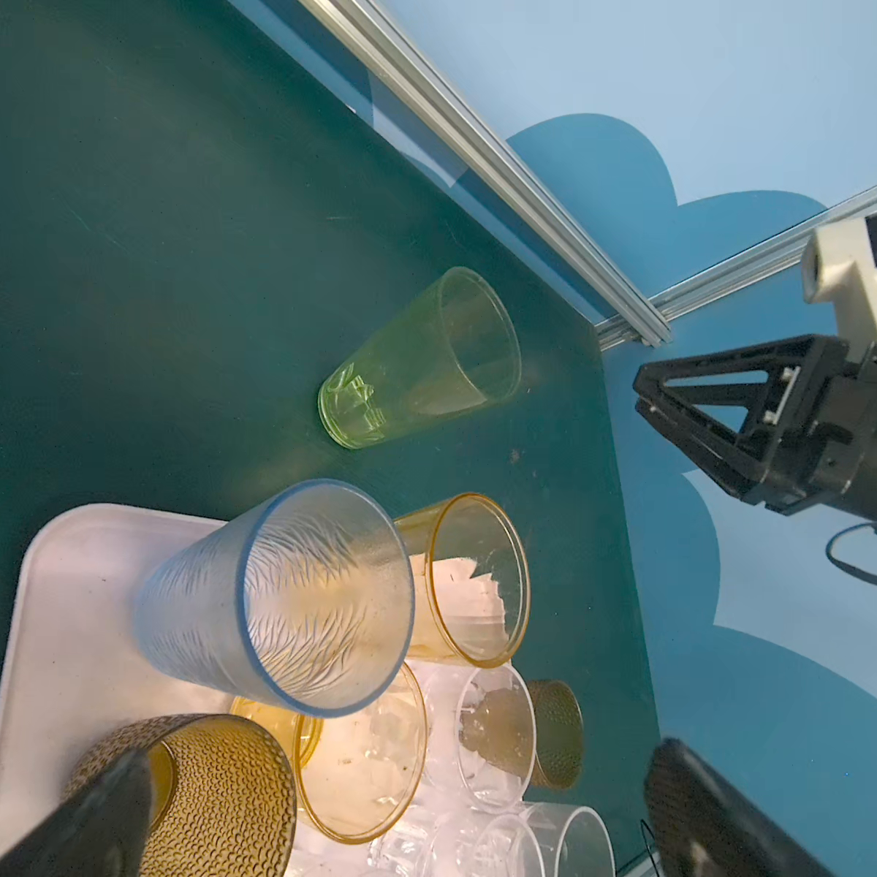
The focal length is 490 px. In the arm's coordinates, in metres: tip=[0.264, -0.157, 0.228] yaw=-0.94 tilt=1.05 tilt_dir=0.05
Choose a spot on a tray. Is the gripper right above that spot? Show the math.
Tray: pixel (80, 683)
Going straight down, the gripper lands at: (92, 715)
Offset right in the image ≈ -0.007 m
Offset up in the image ≈ 0.014 m
Image right, in the arm's axes = (cos(yaw), sin(yaw)) = (cos(-0.94), sin(-0.94)) = (0.590, -0.808)
Image up, in the arm's axes = (-sin(yaw), cos(yaw)) = (0.808, 0.590)
Move = offset right × image right + offset up × image up = -0.007 × (0.590, -0.808) + 0.014 × (0.808, 0.590) = (0.007, 0.014) m
New position = tip + move = (0.264, -0.157) + (0.007, 0.014) = (0.271, -0.143) m
Length of the move = √(0.007² + 0.014²) = 0.016 m
Lined up (within 0.02 m)? 0.016 < 0.02, so yes
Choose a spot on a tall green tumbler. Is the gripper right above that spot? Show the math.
Tall green tumbler: pixel (435, 367)
Going straight down, the gripper lands at: (92, 715)
Offset right in the image ≈ 0.119 m
Offset up in the image ≈ 0.175 m
Image right, in the arm's axes = (cos(yaw), sin(yaw)) = (cos(-0.94), sin(-0.94)) = (0.590, -0.808)
Image up, in the arm's axes = (-sin(yaw), cos(yaw)) = (0.808, 0.590)
Move = offset right × image right + offset up × image up = 0.119 × (0.590, -0.808) + 0.175 × (0.808, 0.590) = (0.212, 0.007) m
New position = tip + move = (0.264, -0.157) + (0.212, 0.007) = (0.476, -0.150) m
Length of the move = √(0.212² + 0.007²) = 0.212 m
Lined up (within 0.02 m)? 0.212 ≥ 0.02, so no
